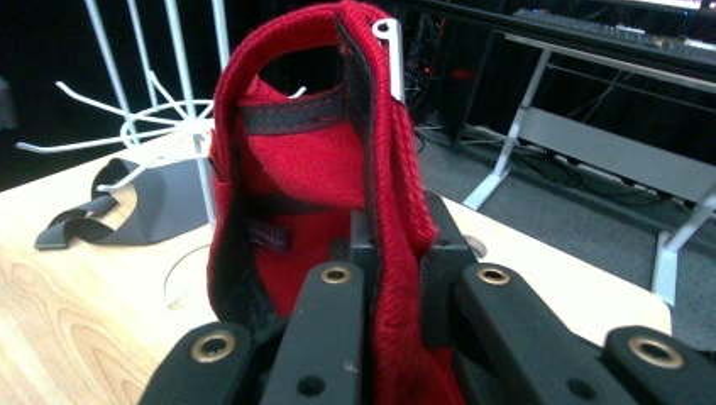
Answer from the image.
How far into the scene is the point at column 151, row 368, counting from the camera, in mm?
338

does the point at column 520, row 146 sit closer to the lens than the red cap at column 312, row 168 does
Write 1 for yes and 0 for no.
0

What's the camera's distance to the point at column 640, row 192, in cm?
190.1

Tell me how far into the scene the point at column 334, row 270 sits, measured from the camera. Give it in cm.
7.5

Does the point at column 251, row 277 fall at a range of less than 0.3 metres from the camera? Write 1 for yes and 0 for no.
1

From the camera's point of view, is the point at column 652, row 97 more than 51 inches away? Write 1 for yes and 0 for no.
1

